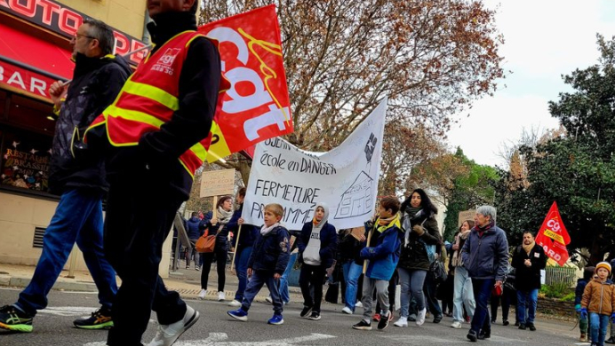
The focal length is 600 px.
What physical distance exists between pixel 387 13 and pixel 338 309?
993cm

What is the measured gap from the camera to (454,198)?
48146mm

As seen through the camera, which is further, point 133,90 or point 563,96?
point 563,96

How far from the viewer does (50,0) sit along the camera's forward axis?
1105 cm

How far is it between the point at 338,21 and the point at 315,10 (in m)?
0.76

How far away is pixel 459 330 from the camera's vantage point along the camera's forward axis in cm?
922

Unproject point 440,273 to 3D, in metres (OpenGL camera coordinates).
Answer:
(2.50, -1.90, -11.22)

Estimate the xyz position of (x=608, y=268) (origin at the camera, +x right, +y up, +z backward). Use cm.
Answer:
(466, -148, -926)

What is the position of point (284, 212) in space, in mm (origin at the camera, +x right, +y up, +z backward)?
(-350, -612, -9248)

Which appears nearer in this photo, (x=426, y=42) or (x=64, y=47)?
(x=64, y=47)

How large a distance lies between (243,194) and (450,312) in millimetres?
6303

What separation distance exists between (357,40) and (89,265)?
15.2 metres

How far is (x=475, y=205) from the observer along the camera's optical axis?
42.2 metres

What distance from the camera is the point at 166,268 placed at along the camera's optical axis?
13.4 m

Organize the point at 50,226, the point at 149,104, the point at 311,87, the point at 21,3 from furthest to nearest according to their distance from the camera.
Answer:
the point at 311,87, the point at 21,3, the point at 50,226, the point at 149,104

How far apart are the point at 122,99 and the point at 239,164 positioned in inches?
672

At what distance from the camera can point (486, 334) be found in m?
8.17

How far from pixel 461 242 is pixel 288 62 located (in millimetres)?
8982

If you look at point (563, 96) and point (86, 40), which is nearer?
point (86, 40)

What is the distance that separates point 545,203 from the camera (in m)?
22.9

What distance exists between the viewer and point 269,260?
7291mm

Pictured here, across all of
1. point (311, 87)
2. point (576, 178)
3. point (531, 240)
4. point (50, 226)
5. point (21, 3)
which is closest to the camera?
point (50, 226)

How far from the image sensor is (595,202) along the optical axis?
2067 centimetres
